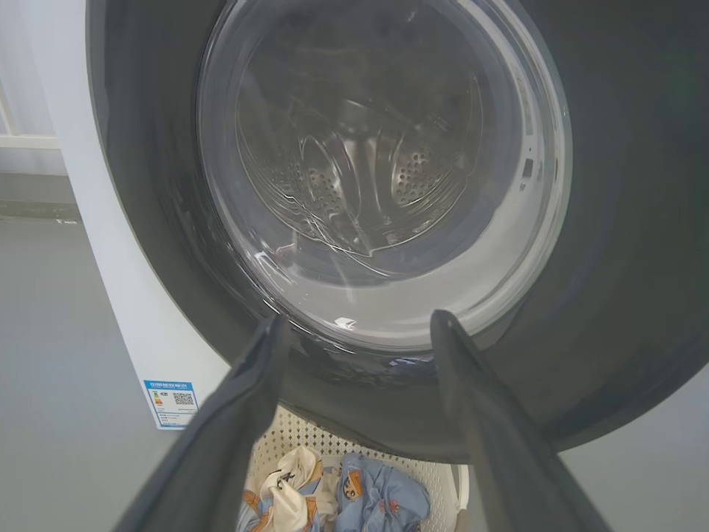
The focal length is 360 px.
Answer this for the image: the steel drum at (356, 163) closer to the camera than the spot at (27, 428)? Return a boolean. true
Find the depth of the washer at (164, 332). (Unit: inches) 18.2
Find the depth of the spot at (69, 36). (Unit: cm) 29.0
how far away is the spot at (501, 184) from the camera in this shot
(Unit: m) 0.390
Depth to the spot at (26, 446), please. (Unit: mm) 539
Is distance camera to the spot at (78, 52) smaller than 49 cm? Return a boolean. true
